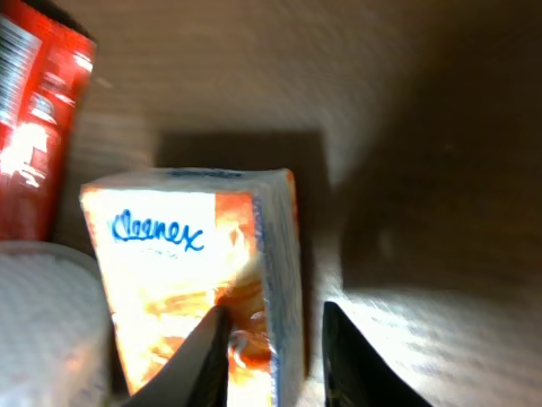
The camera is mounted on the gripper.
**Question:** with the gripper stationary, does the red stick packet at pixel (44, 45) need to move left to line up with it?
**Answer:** No.

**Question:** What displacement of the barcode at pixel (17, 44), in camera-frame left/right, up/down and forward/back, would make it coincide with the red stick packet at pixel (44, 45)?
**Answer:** Right: 1.0 centimeters / down: 0.1 centimeters / back: 0.1 centimeters.

